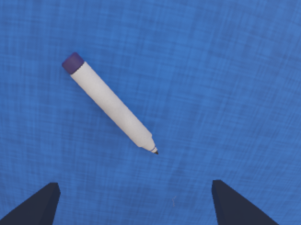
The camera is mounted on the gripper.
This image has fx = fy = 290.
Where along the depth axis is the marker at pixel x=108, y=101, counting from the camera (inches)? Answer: 6.5
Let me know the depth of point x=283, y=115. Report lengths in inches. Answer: 7.3
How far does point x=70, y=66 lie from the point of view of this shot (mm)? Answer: 153
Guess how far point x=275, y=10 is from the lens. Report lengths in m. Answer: 0.149
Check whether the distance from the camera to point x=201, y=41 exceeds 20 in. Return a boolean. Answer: false
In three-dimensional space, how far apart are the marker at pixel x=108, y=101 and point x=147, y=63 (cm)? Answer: 3.2
